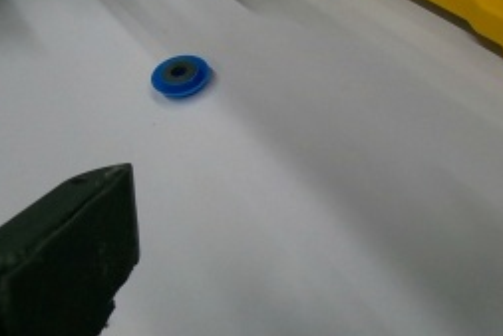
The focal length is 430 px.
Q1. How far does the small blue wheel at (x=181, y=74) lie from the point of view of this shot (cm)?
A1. 22.3 centimeters

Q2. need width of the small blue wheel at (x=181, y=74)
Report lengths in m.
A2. 0.026 meters

